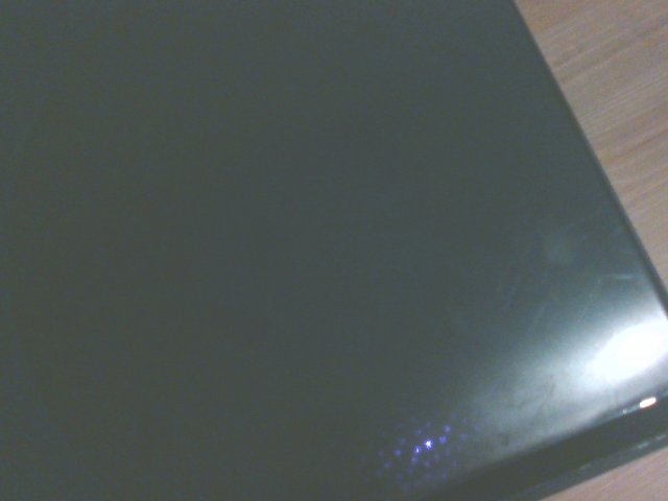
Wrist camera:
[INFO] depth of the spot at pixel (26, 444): 25.0 cm
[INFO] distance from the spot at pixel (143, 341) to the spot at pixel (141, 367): 1.0 cm
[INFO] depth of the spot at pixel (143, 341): 25.1 cm
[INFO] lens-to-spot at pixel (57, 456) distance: 24.9 cm
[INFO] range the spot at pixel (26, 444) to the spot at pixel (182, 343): 7.3 cm
